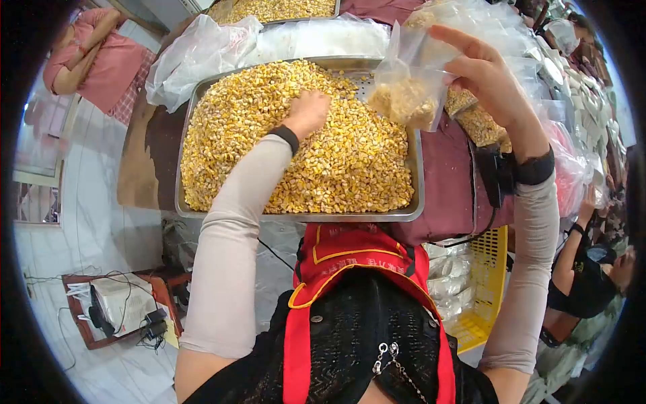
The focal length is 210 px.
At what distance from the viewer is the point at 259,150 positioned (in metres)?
0.259

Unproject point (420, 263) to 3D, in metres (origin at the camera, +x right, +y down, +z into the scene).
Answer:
(0.212, 0.148, 0.421)

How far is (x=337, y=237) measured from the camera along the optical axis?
1.563 ft

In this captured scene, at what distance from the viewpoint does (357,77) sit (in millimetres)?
452

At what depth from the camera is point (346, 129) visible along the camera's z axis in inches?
16.58

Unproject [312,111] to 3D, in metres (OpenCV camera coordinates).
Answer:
(-0.029, -0.158, 0.348)

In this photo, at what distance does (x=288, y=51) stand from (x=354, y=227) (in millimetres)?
492

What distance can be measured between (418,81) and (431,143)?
20.5 centimetres

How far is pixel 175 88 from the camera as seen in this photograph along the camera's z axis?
1.342 ft

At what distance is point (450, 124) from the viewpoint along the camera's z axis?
0.429 metres

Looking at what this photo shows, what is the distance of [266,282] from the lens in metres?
1.100

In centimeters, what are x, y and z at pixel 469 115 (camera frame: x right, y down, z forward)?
(34.2, -20.0, 38.2)

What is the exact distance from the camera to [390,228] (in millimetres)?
445

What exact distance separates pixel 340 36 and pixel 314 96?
25.3 cm

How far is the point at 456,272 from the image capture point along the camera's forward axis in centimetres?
87.6
